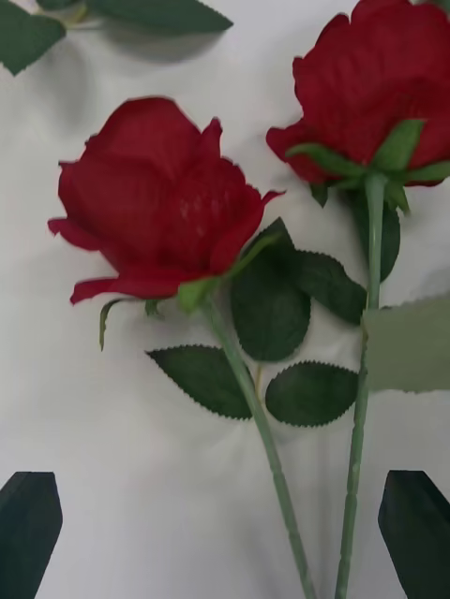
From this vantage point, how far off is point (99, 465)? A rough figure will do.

Looking through the camera, point (99, 465) is about 17 centimeters away.

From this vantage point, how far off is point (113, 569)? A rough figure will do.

Looking through the camera, point (113, 569) is about 17 centimeters away.

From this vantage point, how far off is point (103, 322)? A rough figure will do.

Looking through the camera, point (103, 322) is about 18 centimeters away.

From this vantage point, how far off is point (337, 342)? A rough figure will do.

Looking through the camera, point (337, 342) is about 20 centimeters away.

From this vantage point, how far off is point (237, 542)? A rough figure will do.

Looking through the camera, point (237, 542) is about 18 centimeters away.

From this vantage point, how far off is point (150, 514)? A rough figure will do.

Looking through the camera, point (150, 514) is about 18 centimeters away.

